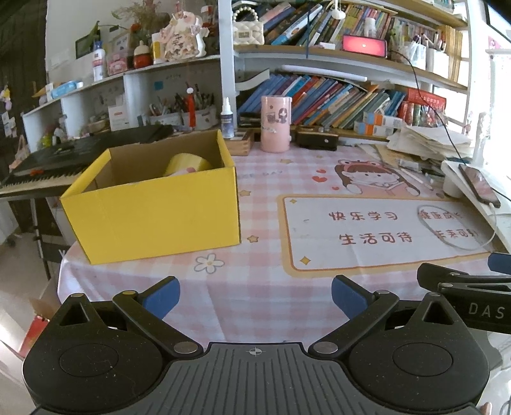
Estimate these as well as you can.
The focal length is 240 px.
**Question:** To widen the gap between the yellow roll and the pink cylinder cup, which way in the picture should the yellow roll be slid, left or right?
**Answer:** left

**Question:** For a person standing opposite the camera and facing it, which side of the yellow roll is the pink cylinder cup on from their point of view, left or right?
**Answer:** left

**Question:** To shove the yellow cardboard box at pixel (153,210) toward the middle of the image, which side of it do you press on, left or right?
**Answer:** left

**Question:** When the yellow cardboard box at pixel (153,210) is dragged toward the photo's centre, which side of it leads, left or right?
**Answer:** right

**Question:** If a sonar at the camera pinged, whose echo would come back first, the yellow roll or the pink cylinder cup?
**Answer:** the yellow roll

**Question:** In a nearest-first ordering of the yellow roll and the pink cylinder cup by distance from the camera, would placing the pink cylinder cup second be wrong or correct?
**Answer:** correct

